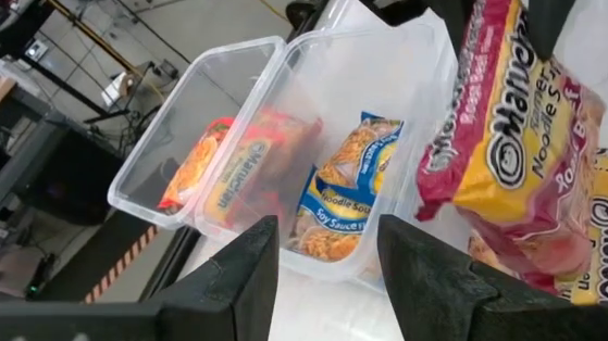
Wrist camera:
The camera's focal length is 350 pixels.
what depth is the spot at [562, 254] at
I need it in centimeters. 17.5 cm.
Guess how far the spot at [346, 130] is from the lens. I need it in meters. 0.502 m.
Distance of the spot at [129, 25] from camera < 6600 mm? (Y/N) Y.
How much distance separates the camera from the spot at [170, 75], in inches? 110.8 in.
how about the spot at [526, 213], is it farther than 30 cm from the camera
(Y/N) N.
